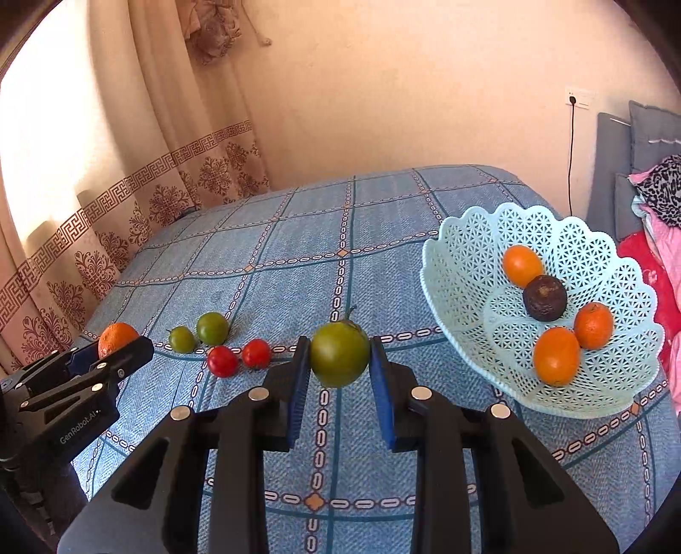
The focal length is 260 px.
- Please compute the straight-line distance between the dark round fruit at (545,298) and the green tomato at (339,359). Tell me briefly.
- approx 0.17 m
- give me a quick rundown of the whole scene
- A black gripper is working over a surface covered in blue denim-look fabric, with a round green fruit between its jaws. Small red and green fruits lie to the left near a second black gripper, and a pale blue lattice basket on the right holds orange fruits and a dark one. Behind are a plain light wall, a patterned curtain and some pillows and cloth.
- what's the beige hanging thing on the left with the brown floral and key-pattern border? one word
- Curtain
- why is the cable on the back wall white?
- It isn't white, the cable hanging from the wall outlet is black.
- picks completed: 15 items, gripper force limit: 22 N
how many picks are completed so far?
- 15 items
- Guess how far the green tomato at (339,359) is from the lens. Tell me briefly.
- Roughly 0.11 m.
